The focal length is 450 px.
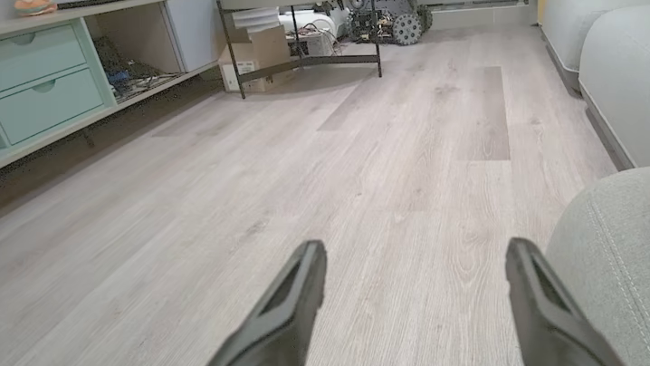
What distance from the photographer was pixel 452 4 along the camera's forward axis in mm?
3741

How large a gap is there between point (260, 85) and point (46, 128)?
1.08 metres

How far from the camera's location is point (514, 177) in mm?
1202

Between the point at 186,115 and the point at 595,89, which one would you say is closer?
the point at 595,89

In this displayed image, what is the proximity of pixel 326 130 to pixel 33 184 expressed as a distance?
3.380ft

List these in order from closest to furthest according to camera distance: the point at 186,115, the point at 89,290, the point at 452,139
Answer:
1. the point at 89,290
2. the point at 452,139
3. the point at 186,115

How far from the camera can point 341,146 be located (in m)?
1.62

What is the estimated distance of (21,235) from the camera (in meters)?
1.42

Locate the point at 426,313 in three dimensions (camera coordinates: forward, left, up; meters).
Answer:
(0.809, -0.185, -0.240)

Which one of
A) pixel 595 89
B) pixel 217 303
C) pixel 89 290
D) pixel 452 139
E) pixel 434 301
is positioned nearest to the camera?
pixel 434 301

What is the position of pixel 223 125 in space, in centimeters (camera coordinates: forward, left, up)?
(206.2, 42.4, 24.5)

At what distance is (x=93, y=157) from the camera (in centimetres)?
193.7

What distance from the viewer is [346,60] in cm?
253.2

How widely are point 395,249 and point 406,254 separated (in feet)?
0.10

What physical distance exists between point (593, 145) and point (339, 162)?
2.639 feet

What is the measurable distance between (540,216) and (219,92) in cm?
200.4

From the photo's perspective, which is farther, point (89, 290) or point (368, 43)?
point (368, 43)

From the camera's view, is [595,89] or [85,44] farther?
[85,44]

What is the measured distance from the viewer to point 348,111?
198.0cm

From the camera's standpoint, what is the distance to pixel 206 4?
2.36 m

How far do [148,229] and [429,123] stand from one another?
1004 mm

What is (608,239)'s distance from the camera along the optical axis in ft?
1.23

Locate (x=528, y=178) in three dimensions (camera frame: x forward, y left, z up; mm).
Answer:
(1178, -559, 9)
